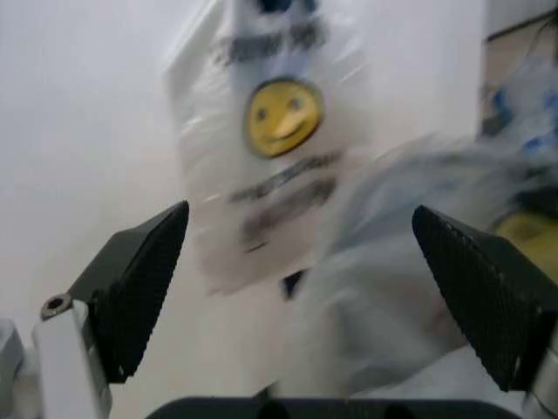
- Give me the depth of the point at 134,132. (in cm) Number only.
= 35.2
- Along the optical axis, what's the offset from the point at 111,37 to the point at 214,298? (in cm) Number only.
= 12.3
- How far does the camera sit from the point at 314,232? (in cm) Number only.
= 49.9
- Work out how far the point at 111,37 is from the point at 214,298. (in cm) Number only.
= 29.6
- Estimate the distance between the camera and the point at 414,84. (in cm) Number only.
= 53.5
